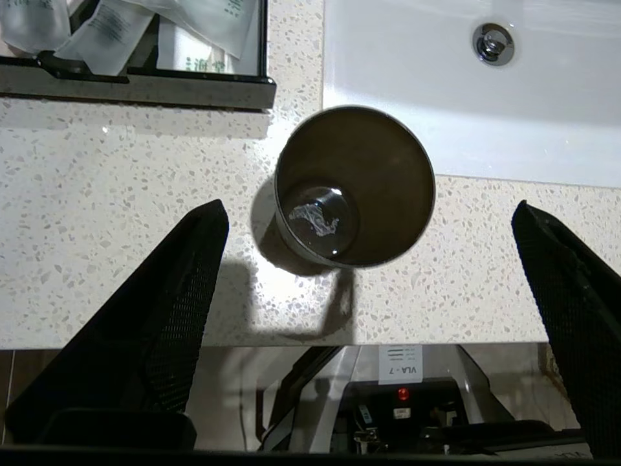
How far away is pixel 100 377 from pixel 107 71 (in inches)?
9.29

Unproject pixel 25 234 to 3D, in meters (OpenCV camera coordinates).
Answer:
(-0.179, 0.001, 0.275)

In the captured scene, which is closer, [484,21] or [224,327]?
[224,327]

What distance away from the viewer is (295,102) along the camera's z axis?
1.030 ft

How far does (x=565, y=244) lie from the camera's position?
0.109 m

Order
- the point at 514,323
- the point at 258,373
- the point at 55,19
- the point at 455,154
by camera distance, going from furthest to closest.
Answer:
1. the point at 258,373
2. the point at 455,154
3. the point at 514,323
4. the point at 55,19

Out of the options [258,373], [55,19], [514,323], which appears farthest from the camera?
[258,373]

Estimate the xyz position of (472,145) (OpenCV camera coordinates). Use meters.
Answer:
(0.195, -0.105, 0.494)

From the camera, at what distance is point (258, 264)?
294 mm

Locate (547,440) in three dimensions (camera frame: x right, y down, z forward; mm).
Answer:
(283, 247, 475)

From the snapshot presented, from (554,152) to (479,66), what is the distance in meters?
0.143

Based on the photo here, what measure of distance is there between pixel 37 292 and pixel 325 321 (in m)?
0.185

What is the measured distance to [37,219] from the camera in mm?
277

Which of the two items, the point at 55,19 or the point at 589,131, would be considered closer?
the point at 55,19

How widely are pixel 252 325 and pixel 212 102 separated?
0.500ft

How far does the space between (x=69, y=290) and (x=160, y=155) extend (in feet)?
0.344

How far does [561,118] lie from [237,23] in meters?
0.437

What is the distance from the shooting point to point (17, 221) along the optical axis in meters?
0.275

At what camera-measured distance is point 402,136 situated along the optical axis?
0.676 feet

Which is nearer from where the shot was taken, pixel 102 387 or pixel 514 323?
pixel 102 387

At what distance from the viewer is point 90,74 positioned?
256mm

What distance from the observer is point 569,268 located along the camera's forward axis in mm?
103

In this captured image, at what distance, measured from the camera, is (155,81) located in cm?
25.6
